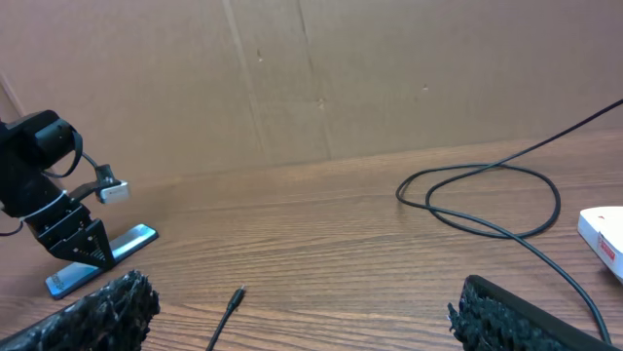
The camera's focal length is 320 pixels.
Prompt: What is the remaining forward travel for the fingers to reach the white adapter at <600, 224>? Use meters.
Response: 0.171 meters

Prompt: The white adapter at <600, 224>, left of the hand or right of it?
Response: right

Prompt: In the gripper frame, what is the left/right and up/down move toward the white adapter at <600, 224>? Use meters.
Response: right 0.265 meters, down 0.089 meters

